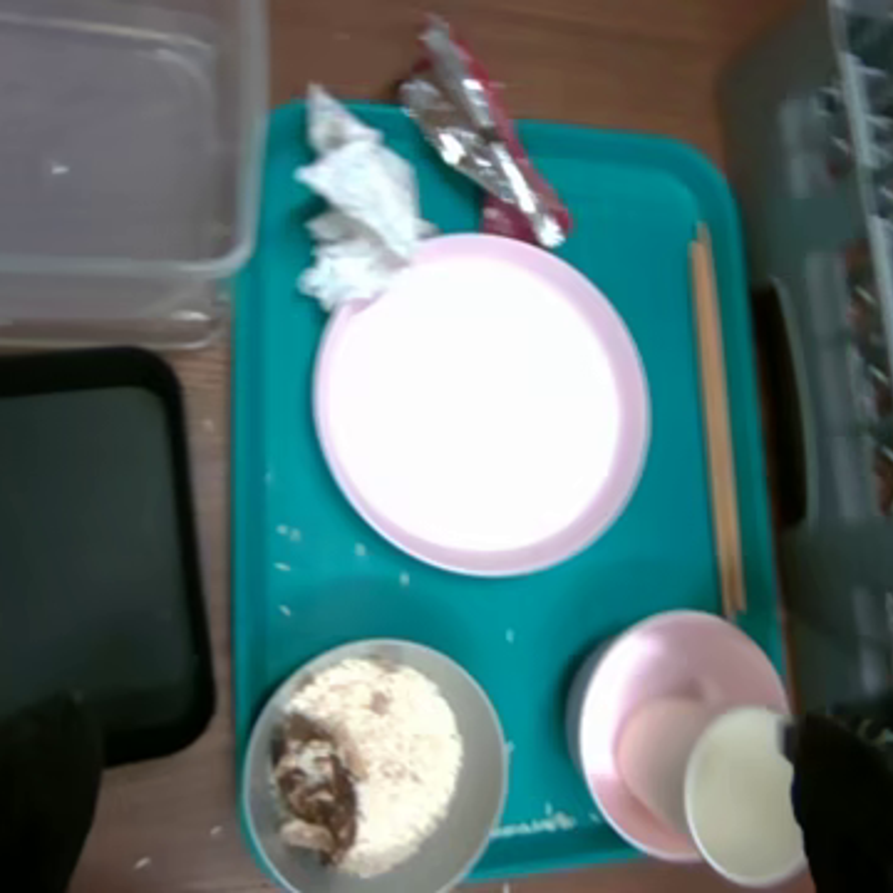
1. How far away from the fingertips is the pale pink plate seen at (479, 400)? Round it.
36 centimetres
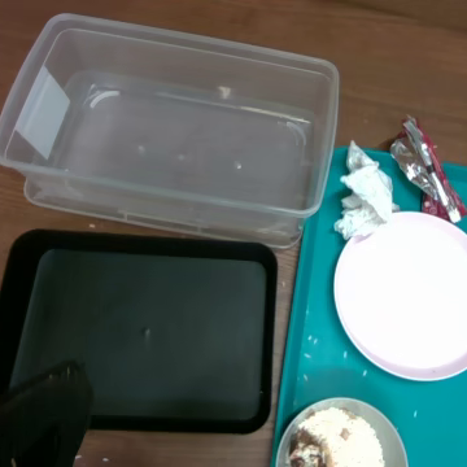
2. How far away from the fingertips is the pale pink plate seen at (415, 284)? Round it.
41 centimetres
